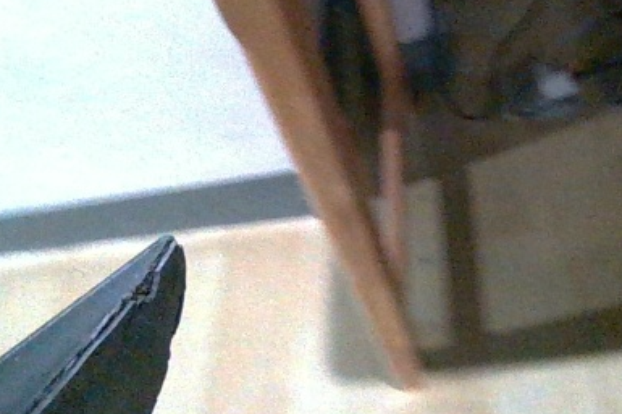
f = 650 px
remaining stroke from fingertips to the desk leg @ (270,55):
0.28 metres
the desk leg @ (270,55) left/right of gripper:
left
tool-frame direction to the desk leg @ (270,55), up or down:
down
